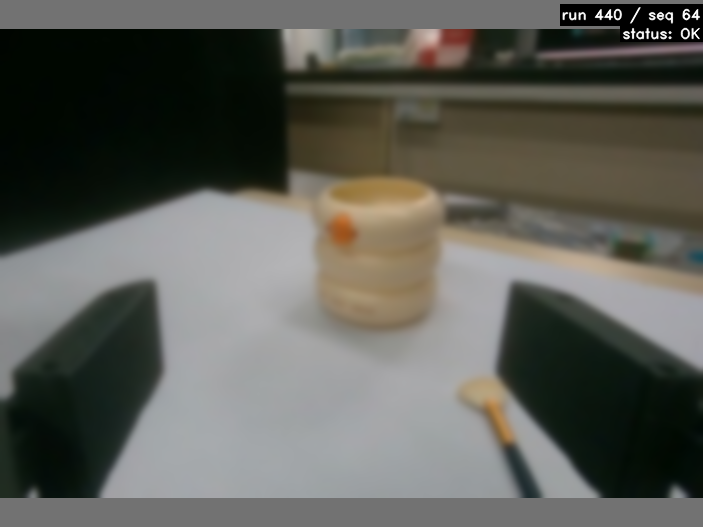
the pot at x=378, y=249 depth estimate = 32 cm
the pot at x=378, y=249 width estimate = 10 cm
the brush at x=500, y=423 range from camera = 25 cm
